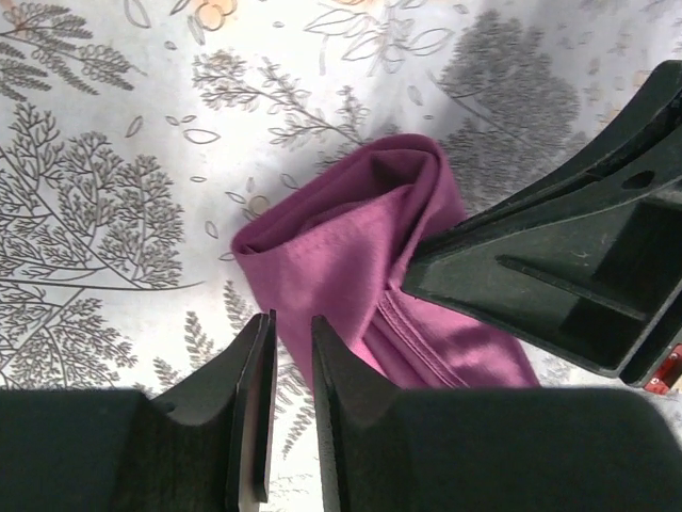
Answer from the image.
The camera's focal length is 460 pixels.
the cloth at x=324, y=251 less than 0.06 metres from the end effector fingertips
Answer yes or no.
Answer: Yes.
